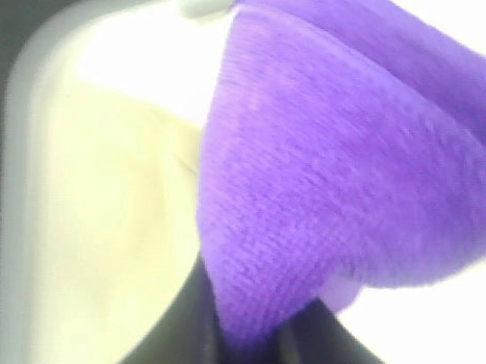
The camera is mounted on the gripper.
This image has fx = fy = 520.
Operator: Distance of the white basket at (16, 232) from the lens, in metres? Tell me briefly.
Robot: The distance between the lens and the white basket at (16, 232) is 0.481 m.
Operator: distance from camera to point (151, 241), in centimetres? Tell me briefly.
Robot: Point (151, 241) has a depth from the camera of 44.6 cm.
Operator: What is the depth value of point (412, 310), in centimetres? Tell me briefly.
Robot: The estimated depth of point (412, 310) from the camera is 40.0 cm.
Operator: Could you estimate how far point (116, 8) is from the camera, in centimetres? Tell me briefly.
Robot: From where the picture was taken, point (116, 8) is about 52.3 cm away.
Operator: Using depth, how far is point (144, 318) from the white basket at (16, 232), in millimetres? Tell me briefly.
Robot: The actual distance between point (144, 318) and the white basket at (16, 232) is close to 150 mm.
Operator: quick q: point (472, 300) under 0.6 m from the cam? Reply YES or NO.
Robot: YES
